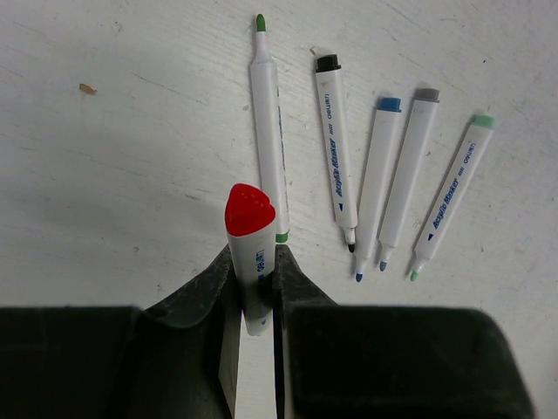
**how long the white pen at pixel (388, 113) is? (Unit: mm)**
Approximately 111mm

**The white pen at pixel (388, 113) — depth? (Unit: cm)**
Approximately 18.0cm

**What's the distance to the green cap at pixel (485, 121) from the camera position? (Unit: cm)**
Approximately 20.0cm

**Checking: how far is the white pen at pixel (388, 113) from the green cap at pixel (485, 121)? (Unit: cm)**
Approximately 6.7cm

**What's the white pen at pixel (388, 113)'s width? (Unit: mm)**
Approximately 13mm

